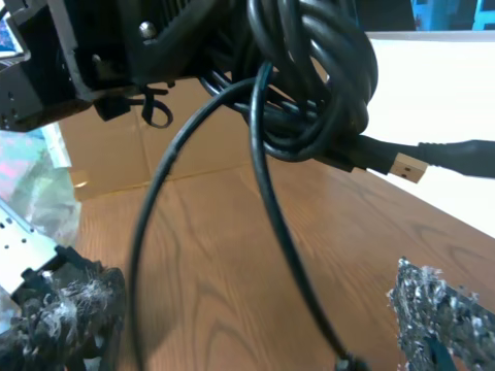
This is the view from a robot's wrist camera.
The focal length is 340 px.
Query: How far away along the pointing direction is the small gold connector at pixel (408,168) from the gripper fingertips in cm? A rough figure will do. Number only.
Result: 5
Query: Exercise: find the lateral displacement from the fingertips to the small gold connector at pixel (408,168). In cm, please. A rough figure will do. Number only. Count right as positive.
Result: +6
Query: Which direction along the image's vertical axis must the gripper shift to point at the small gold connector at pixel (408,168)?
Result: up
